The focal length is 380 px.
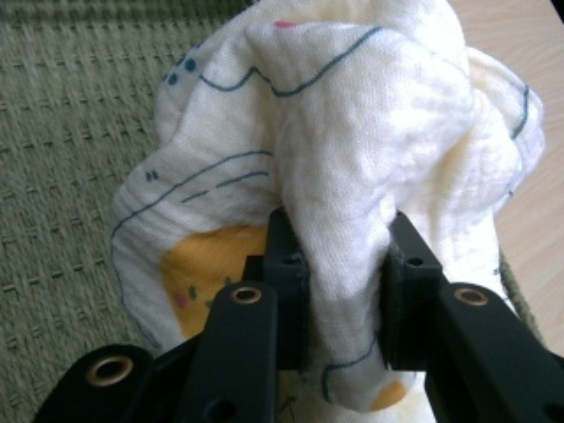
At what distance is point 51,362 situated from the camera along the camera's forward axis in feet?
0.659

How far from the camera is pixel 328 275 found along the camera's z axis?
0.080 metres

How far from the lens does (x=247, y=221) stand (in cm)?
11.2

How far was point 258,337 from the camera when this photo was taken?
61 millimetres

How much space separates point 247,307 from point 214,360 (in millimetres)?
14

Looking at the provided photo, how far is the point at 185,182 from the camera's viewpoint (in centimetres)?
10.3

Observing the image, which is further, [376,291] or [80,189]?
[80,189]

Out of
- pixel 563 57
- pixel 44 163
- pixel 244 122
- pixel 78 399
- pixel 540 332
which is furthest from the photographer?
pixel 563 57

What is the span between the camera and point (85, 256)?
0.724 ft

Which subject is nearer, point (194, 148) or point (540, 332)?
point (194, 148)

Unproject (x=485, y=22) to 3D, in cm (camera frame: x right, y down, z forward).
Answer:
(26.8, -24.9, 48.7)

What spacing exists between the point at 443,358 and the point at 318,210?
3.8 centimetres

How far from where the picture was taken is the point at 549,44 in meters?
0.543

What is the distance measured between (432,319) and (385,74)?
0.051 m

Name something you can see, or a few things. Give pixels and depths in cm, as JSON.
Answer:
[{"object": "cloth", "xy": [342, 133], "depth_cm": 7.9}]

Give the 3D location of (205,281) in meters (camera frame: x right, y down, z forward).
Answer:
(-0.022, 0.020, 0.109)

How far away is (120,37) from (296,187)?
0.788 feet

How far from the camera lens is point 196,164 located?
3.93 inches
